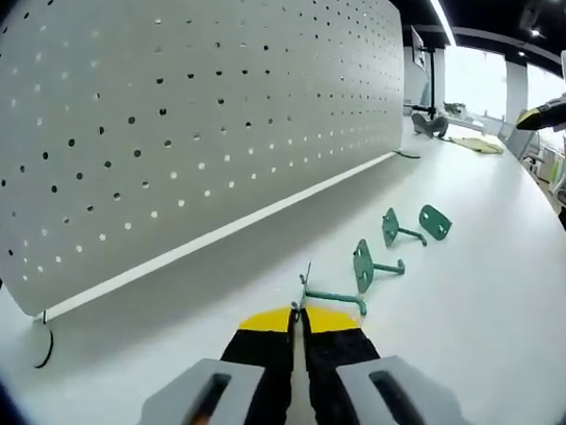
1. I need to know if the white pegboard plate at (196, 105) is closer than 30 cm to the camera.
Yes.
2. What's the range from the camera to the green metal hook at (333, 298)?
13.9 cm.
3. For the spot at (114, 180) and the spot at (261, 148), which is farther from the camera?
The spot at (261, 148).
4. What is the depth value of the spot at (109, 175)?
12.4 cm.
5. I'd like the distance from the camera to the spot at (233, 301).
14.4 cm.
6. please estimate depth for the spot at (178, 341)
11.3 cm.
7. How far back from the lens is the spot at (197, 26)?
11.9 cm.
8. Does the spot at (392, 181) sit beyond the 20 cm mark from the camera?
Yes.
